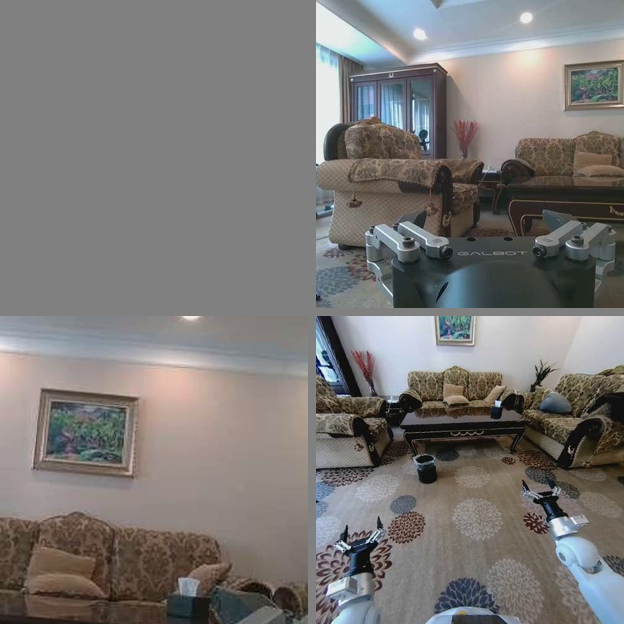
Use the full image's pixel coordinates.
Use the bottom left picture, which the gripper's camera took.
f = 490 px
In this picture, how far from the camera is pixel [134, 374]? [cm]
399.2 cm
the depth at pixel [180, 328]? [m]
3.882 m
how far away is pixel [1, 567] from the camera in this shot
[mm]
3193 mm
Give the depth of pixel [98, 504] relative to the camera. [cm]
374.5 cm
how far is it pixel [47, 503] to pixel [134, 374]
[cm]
126.2 cm
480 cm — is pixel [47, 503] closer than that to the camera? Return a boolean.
true
